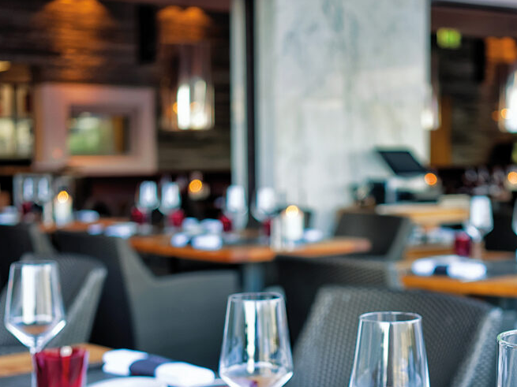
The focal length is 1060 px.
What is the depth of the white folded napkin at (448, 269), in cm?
385.5
